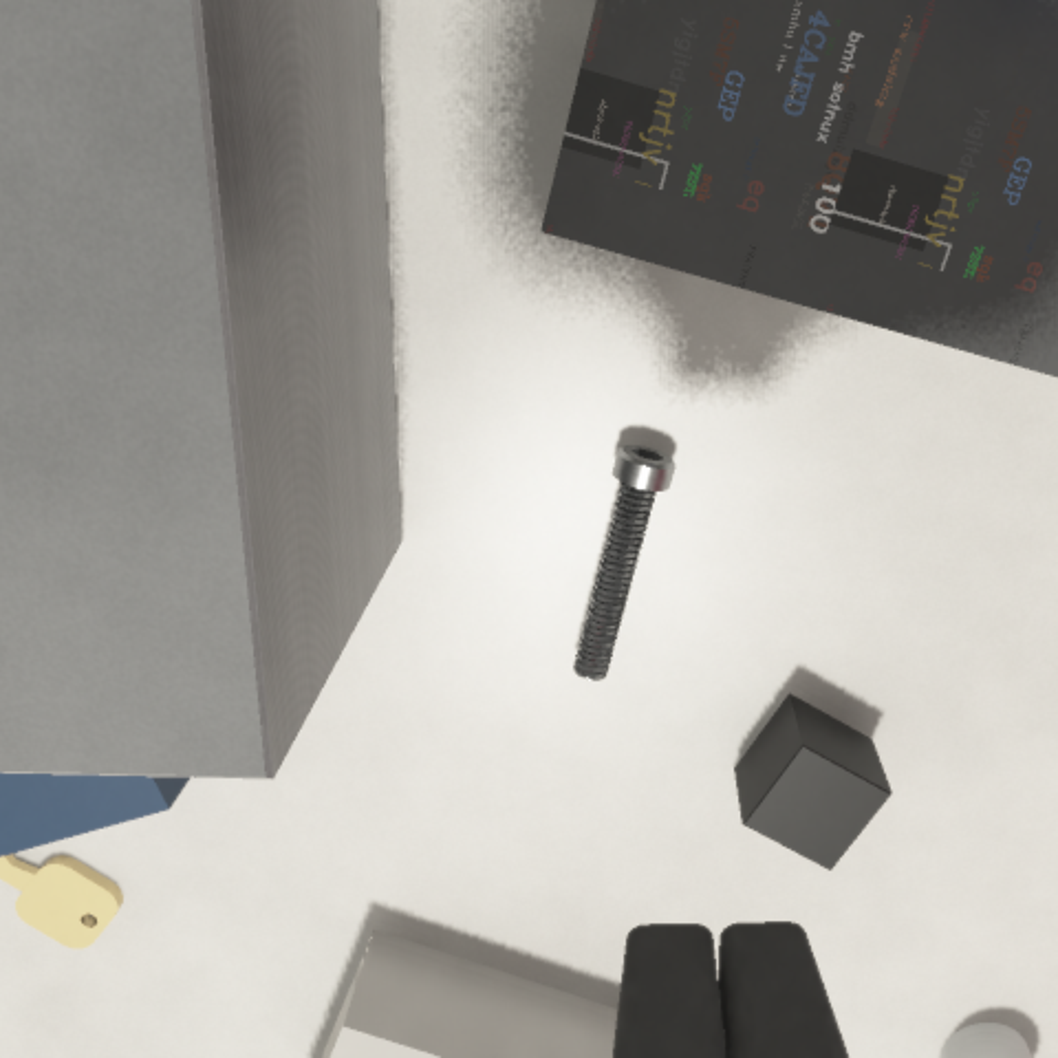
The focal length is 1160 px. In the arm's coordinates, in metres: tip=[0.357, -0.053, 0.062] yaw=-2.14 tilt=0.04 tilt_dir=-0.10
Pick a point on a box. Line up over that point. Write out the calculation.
Box: pixel (40, 380)
Going straight down, the gripper lands at: (677, 560)
Offset right in the picture: about -0.081 m
Offset up in the picture: about 0.062 m
Picture right, in the arm's axes = (cos(yaw), sin(yaw)) = (cos(-2.14), sin(-2.14)) = (-0.539, -0.842)
Picture up, in the arm's axes = (-sin(yaw), cos(yaw)) = (0.842, -0.539)
Move = offset right * picture right + offset up * picture up = -0.081 * (-0.539, -0.842) + 0.062 * (0.842, -0.539) = (0.096, 0.035) m
New position = tip + move = (0.357, -0.053) + (0.096, 0.035) = (0.453, -0.018) m
Distance to move = sqrt(0.096^2 + 0.035^2) = 0.102 m
Lined up already (within 0.02 m)? 0.102 >= 0.02, so no
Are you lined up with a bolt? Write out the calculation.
Bolt: pixel (620, 554)
Going straight down, the gripper lands at: (677, 560)
Offset right in the picture: about -0.013 m
Offset up in the picture: about 0.005 m
Picture right, in the arm's axes = (cos(yaw), sin(yaw)) = (cos(-2.14), sin(-2.14)) = (-0.539, -0.842)
Picture up, in the arm's axes = (-sin(yaw), cos(yaw)) = (0.842, -0.539)
Move = offset right * picture right + offset up * picture up = -0.013 * (-0.539, -0.842) + 0.005 * (0.842, -0.539) = (0.011, 0.008) m
New position = tip + move = (0.357, -0.053) + (0.011, 0.008) = (0.368, -0.045) m
Distance to move = sqrt(0.011^2 + 0.008^2) = 0.014 m
Lined up (within 0.02 m)? 0.014 < 0.02, so yes
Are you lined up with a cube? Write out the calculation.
Cube: pixel (810, 783)
Going straight down, the gripper lands at: (677, 560)
Offset right in the picture: about 0.027 m
Offset up in the picture: about -0.042 m
Picture right, in the arm's axes = (cos(yaw), sin(yaw)) = (cos(-2.14), sin(-2.14)) = (-0.539, -0.842)
Picture up, in the arm's axes = (-sin(yaw), cos(yaw)) = (0.842, -0.539)
Move = offset right * picture right + offset up * picture up = 0.027 * (-0.539, -0.842) + (-0.042) * (0.842, -0.539) = (-0.050, 0.000) m
New position = tip + move = (0.357, -0.053) + (-0.050, 0.000) = (0.307, -0.053) m
Distance to move = sqrt((-0.050)^2 + 0.000^2) = 0.050 m
Lined up (within 0.02 m)? 0.050 >= 0.02, so no
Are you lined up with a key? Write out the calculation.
Key: pixel (45, 889)
Going straight down, the gripper lands at: (677, 560)
Offset right in the picture: about -0.151 m
Offset up in the picture: about -0.083 m
Picture right, in the arm's axes = (cos(yaw), sin(yaw)) = (cos(-2.14), sin(-2.14)) = (-0.539, -0.842)
Picture up, in the arm's axes = (-sin(yaw), cos(yaw)) = (0.842, -0.539)
Move = offset right * picture right + offset up * picture up = -0.151 * (-0.539, -0.842) + (-0.083) * (0.842, -0.539) = (0.012, 0.172) m
New position = tip + move = (0.357, -0.053) + (0.012, 0.172) = (0.369, 0.119) m
Distance to move = sqrt(0.012^2 + 0.172^2) = 0.172 m
Lined up (within 0.02 m)? 0.172 >= 0.02, so no
